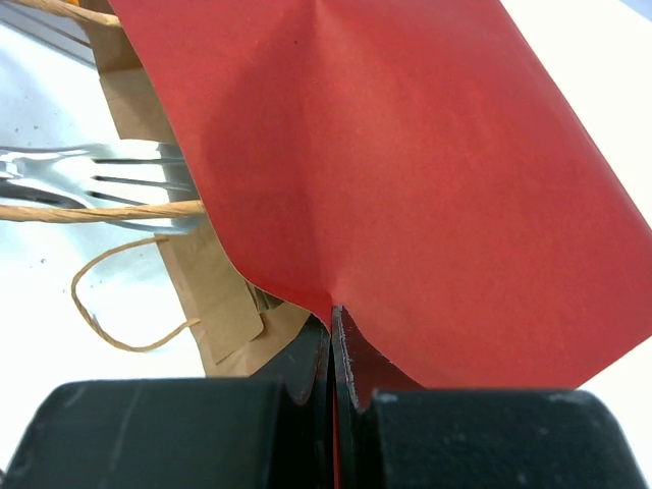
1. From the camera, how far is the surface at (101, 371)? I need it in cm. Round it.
The surface at (101, 371) sits about 30cm away.
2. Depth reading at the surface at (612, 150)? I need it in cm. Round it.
It's 39cm away.
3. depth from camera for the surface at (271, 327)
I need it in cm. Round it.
Its depth is about 27cm.
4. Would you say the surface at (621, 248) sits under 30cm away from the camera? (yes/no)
yes
